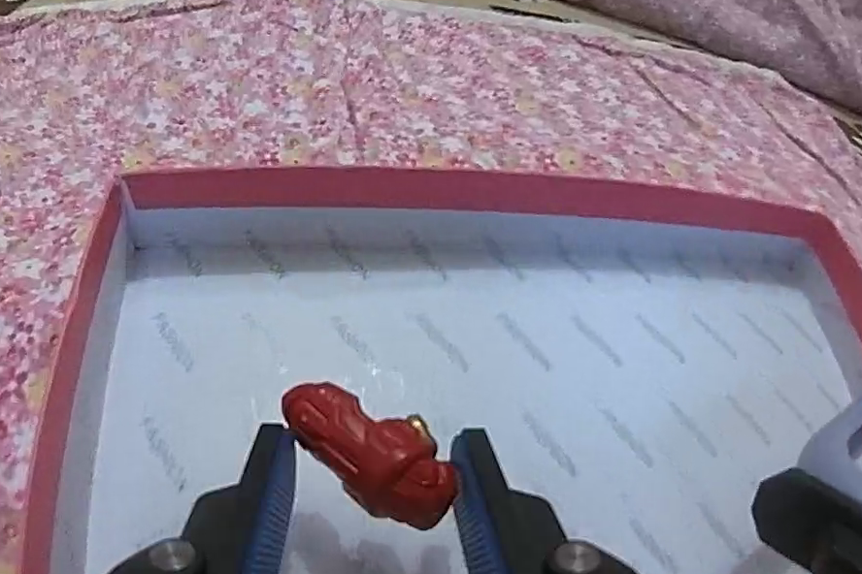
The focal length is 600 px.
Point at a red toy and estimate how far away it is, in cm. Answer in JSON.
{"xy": [388, 466], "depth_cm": 11.1}
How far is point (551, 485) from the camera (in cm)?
15.5
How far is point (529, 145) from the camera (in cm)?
26.7
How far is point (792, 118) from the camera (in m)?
0.386
